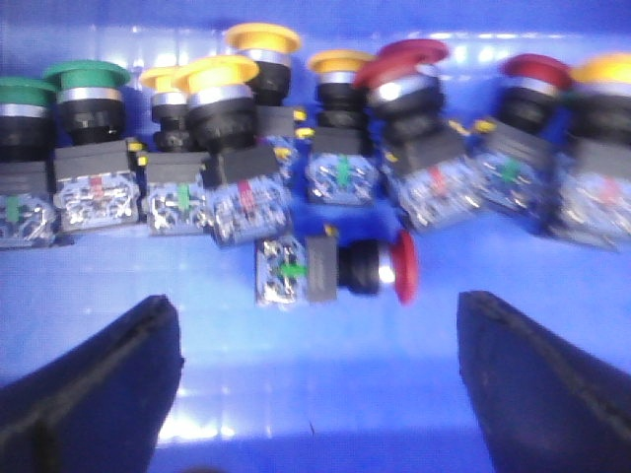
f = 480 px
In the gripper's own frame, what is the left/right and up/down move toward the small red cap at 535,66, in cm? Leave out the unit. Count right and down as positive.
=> +10.7, -5.7
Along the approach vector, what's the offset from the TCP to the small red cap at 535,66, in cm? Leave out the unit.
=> 14.6
